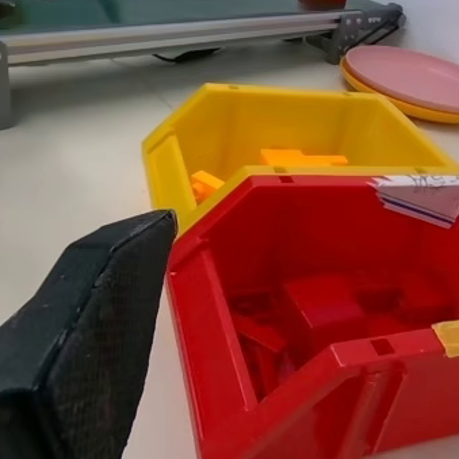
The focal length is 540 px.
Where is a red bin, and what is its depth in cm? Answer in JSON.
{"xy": [314, 294], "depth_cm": 26.7}
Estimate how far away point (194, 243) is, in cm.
25.0
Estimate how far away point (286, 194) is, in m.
0.262
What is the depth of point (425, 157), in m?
0.347
